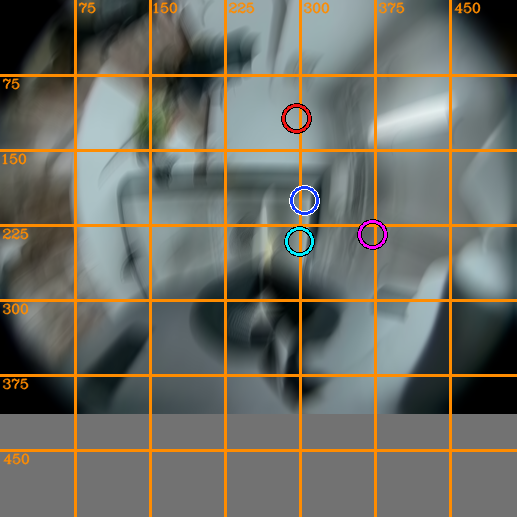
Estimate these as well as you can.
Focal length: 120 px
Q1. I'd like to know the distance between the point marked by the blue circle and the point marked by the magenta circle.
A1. The real-world distance between the point marked by the blue circle and the point marked by the magenta circle is approximately 2.91 meters.

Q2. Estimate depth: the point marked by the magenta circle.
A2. The depth of the point marked by the magenta circle is 1.97 meters.

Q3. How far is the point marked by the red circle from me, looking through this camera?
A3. Seen from the camera, the point marked by the red circle lies at a depth of 2.22 meters.

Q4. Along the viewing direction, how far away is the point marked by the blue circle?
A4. The distance between the lens and the point marked by the blue circle is 0.22 meters.

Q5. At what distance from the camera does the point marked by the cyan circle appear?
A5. The camera sees the point marked by the cyan circle at a depth of 0.24 meters.

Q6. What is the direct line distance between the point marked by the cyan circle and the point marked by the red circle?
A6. The distance separating the point marked by the cyan circle and the point marked by the red circle is roughly 2.87 meters.

